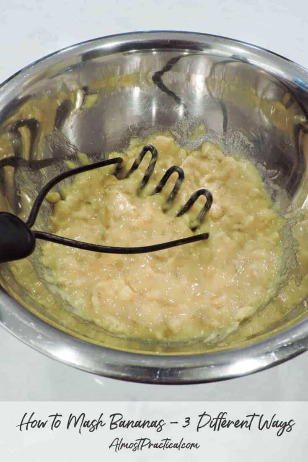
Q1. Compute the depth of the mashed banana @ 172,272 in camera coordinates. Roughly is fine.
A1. About 45 centimetres

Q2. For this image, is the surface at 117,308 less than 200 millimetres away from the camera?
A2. No

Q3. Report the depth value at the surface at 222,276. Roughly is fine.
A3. About 46 centimetres

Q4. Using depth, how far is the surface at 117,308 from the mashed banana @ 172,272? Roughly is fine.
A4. About 4 centimetres

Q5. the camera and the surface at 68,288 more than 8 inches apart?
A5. Yes

